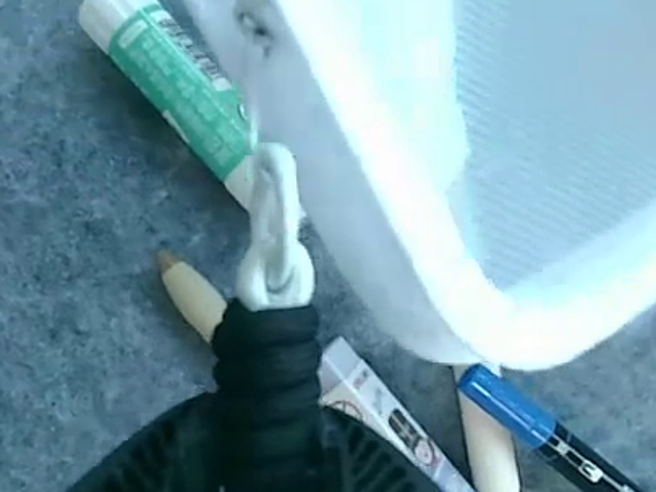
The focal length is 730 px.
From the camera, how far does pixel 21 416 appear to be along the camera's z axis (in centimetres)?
18.8

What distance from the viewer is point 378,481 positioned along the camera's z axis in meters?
0.105

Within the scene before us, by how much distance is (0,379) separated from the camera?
0.189 meters

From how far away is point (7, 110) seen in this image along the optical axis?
7.84 inches

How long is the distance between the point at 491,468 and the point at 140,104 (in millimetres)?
137

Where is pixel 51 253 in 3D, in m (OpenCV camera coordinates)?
(-0.075, 0.002, 0.195)

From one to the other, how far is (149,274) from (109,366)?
0.088 ft

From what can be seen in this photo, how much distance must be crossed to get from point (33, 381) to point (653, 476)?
0.170 m

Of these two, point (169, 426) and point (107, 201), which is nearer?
point (169, 426)

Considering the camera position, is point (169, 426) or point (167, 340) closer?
point (169, 426)

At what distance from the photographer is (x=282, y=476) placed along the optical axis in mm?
114

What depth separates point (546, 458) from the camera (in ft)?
0.609

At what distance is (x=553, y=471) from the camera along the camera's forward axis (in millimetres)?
200

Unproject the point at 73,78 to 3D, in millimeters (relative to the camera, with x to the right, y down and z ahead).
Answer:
(-70, -46, 202)

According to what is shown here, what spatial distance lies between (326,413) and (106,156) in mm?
112

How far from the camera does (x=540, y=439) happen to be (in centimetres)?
18.3

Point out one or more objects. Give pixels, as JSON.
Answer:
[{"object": "black cord", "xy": [264, 400]}]
